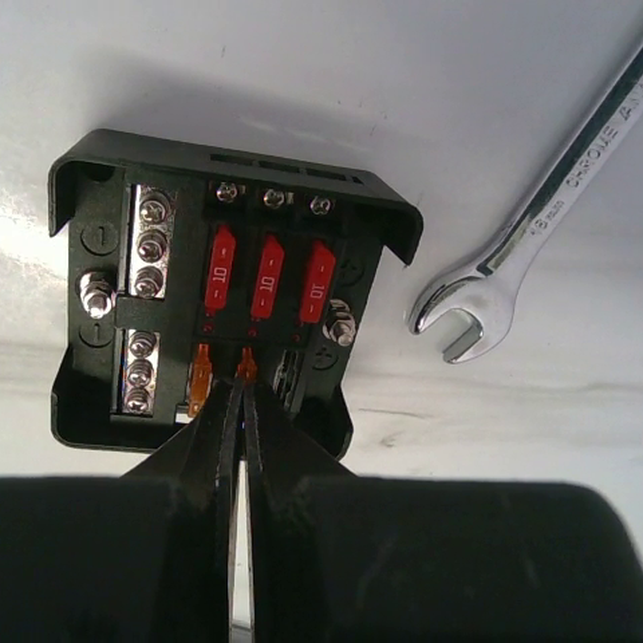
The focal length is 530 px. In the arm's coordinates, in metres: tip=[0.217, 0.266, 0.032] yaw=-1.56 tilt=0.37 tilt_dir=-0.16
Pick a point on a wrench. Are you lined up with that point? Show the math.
Wrench: pixel (481, 288)
Spot straight below the gripper: (228, 332)
Error right in the image ≈ 0.082 m
Error up in the image ≈ 0.016 m
Image right, in the arm's axes = (cos(yaw), sin(yaw)) = (cos(-1.56), sin(-1.56)) = (0.011, -1.000)
Image up, in the arm's axes = (-sin(yaw), cos(yaw)) = (1.000, 0.011)
Move = error right * image right + error up * image up = 0.082 * (0.011, -1.000) + 0.016 * (1.000, 0.011) = (0.017, -0.082) m
Target = tip + move = (0.217, 0.266) + (0.017, -0.082) = (0.234, 0.184) m
Length of the move = sqrt(0.017^2 + (-0.082)^2) = 0.084 m
Lined up (within 0.02 m)? 0.084 >= 0.02, so no
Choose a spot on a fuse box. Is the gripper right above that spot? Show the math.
Fuse box: pixel (223, 261)
Spot straight below the gripper: (228, 332)
Error right in the image ≈ -0.002 m
Error up in the image ≈ 0.040 m
Image right, in the arm's axes = (cos(yaw), sin(yaw)) = (cos(-1.56), sin(-1.56)) = (0.011, -1.000)
Image up, in the arm's axes = (-sin(yaw), cos(yaw)) = (1.000, 0.011)
Move = error right * image right + error up * image up = -0.002 * (0.011, -1.000) + 0.040 * (1.000, 0.011) = (0.040, 0.002) m
Target = tip + move = (0.217, 0.266) + (0.040, 0.002) = (0.257, 0.268) m
Length of the move = sqrt(0.040^2 + 0.002^2) = 0.040 m
Lined up (within 0.02 m)? 0.040 >= 0.02, so no
